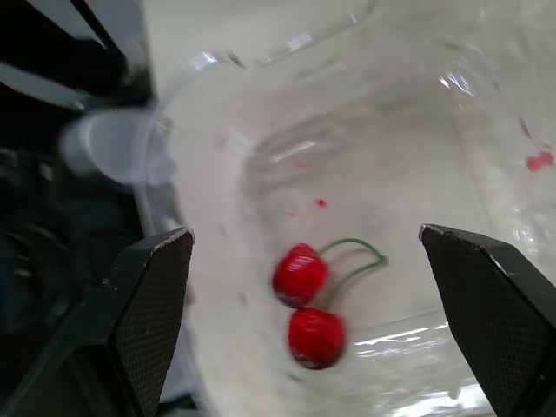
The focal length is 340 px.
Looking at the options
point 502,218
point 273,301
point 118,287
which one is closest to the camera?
point 118,287

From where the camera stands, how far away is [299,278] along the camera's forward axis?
0.571 ft

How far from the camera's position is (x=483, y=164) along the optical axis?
0.161 meters

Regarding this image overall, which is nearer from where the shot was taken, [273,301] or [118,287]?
[118,287]

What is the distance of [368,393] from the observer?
0.170 m

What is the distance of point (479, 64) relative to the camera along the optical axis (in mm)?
159

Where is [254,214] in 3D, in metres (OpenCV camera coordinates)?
(-0.013, 0.002, 0.193)

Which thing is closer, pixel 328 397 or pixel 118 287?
pixel 118 287

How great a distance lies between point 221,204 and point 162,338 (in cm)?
12.9

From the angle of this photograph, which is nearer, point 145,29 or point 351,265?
point 351,265

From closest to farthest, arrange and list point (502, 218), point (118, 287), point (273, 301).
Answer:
1. point (118, 287)
2. point (502, 218)
3. point (273, 301)

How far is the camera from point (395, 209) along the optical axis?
17.1 centimetres

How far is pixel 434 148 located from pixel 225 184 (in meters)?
0.113

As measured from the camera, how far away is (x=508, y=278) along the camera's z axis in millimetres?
65

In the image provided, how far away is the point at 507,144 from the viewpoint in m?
0.157

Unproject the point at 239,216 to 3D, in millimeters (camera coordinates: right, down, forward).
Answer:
(-22, 4, 194)

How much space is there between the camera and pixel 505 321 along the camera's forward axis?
0.065m

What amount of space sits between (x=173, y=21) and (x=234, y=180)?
0.108 m

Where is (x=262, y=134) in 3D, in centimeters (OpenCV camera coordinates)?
(-0.8, -4.3, 19.1)

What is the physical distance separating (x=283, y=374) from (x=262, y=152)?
0.122 meters

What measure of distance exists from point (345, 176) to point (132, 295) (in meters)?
0.136

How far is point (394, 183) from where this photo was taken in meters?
0.172

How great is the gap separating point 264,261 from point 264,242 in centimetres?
1.1
